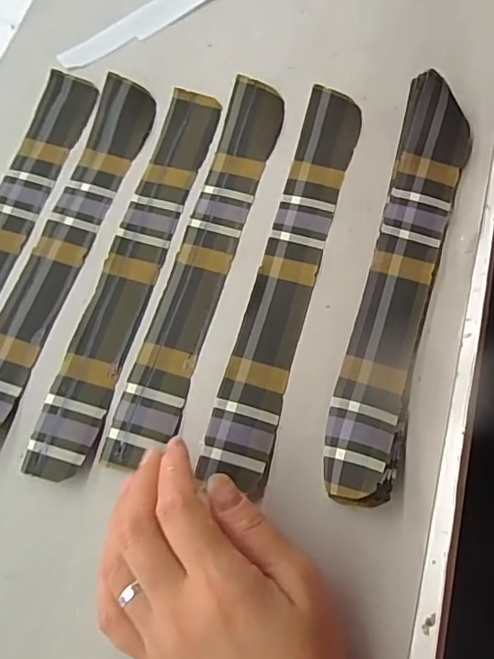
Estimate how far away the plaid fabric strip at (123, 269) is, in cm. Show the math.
Opposite edges: (202, 96), (48, 479)
Real size ≈ 25.4 cm
Apparent size = √((202 − 48)² + (479 − 96)²) = 413 px
Focal length ≈ 510 px
Distance = focal length × real size ÷ apparent size = 510 × 25.4 ÷ 413 = 31.4 cm
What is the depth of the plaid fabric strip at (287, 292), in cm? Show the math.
Opposite edges: (344, 94), (235, 484)
Real size ≈ 24.5 cm
Apparent size = √((344 − 235)² + (484 − 94)²) = 405 px
Distance = focal length × real size ÷ apparent size = 510 × 24.5 ÷ 405 = 30.9 cm
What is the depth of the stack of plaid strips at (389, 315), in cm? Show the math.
Opposite edges: (444, 79), (351, 505)
Real size ≈ 24.9 cm
Apparent size = √((444 − 351)² + (505 − 79)²) = 436 px
Distance = focal length × real size ÷ apparent size = 510 × 24.9 ÷ 436 = 29.1 cm
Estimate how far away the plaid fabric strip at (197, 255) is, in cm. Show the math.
Opposite edges: (269, 85), (130, 468)
Real size ≈ 25.0 cm
Apparent size = √((269 − 130)² + (468 − 85)²) = 407 px
Distance = focal length × real size ÷ apparent size = 510 × 25.0 ÷ 407 = 31.3 cm
